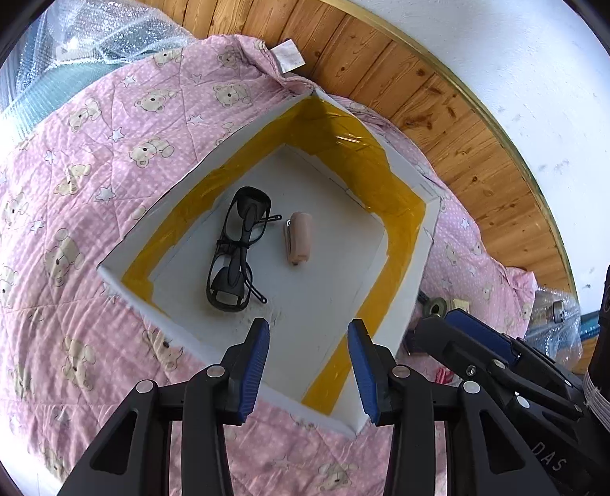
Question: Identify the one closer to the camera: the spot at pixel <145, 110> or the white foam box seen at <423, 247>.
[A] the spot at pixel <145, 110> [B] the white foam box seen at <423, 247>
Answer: B

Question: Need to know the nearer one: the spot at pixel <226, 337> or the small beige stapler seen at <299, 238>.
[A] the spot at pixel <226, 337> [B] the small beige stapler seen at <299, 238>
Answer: A

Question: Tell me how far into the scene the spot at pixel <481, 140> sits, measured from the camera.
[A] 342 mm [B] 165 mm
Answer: A

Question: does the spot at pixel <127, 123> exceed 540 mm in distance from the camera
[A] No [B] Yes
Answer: A

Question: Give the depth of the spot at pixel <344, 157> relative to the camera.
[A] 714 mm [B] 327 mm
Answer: B

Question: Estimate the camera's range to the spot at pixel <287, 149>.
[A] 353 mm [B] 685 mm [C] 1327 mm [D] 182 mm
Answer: A

